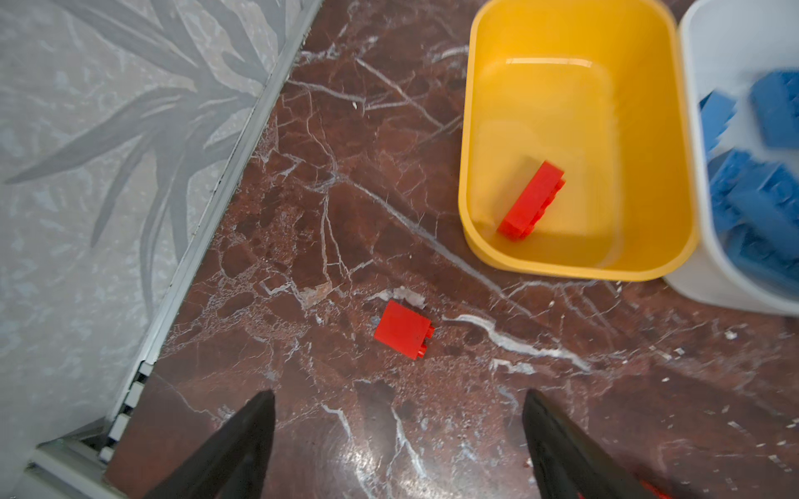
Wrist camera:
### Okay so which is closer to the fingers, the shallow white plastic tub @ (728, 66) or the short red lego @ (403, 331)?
the short red lego

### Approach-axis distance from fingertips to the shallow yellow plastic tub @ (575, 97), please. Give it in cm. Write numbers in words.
twenty-six centimetres

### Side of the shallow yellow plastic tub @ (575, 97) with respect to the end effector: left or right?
right

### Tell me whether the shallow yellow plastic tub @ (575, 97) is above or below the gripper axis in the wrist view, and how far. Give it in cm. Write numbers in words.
nine centimetres up

